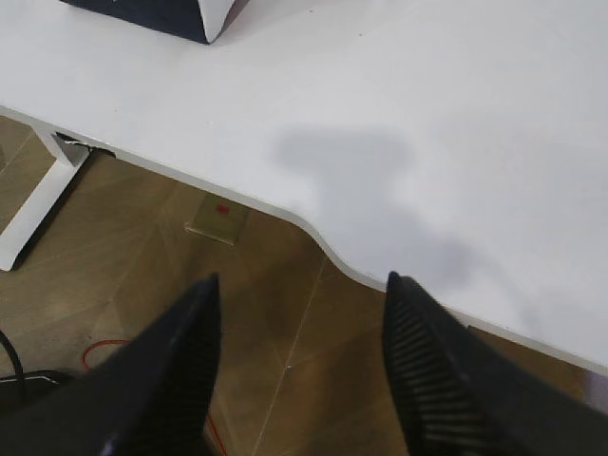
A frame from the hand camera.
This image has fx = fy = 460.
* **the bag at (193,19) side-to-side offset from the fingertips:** 7.8 cm to the left
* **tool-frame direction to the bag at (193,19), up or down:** up
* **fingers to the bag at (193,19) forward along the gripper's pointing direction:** 29.3 cm
